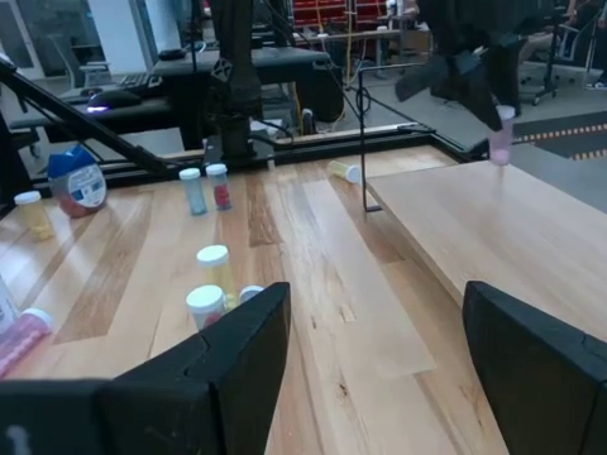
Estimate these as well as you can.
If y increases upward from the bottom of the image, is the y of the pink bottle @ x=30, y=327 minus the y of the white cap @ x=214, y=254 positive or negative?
negative
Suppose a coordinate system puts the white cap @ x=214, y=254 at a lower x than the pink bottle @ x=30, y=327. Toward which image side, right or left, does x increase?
left
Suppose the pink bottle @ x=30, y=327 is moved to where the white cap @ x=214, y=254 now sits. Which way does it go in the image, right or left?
right
